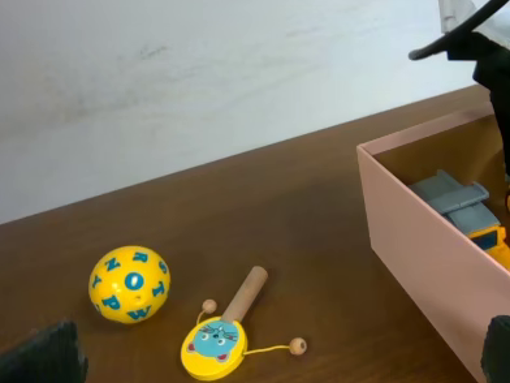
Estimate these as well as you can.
If the one-eyed yellow ball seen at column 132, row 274 were pushed directly away from the centre of the photo, which way would it move in the image, left or right? left
For a person standing opposite the camera and facing it, which side of the one-eyed yellow ball is the wooden handle on from their point of view, left or right? left
